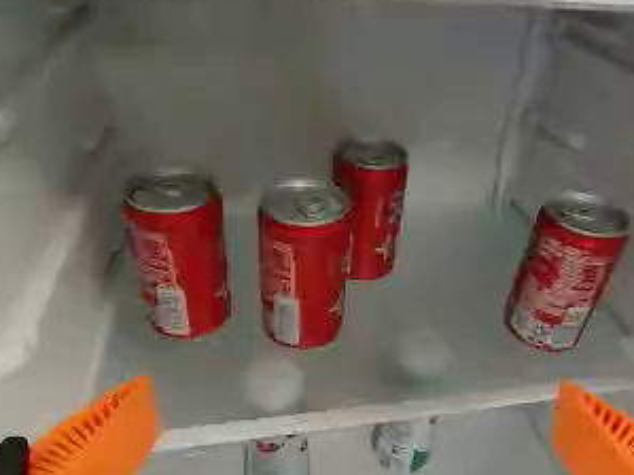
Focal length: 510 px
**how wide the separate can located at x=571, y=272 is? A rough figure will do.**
6 centimetres.

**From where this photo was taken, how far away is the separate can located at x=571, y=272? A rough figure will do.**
32 centimetres.

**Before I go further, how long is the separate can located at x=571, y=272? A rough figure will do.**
11 centimetres.

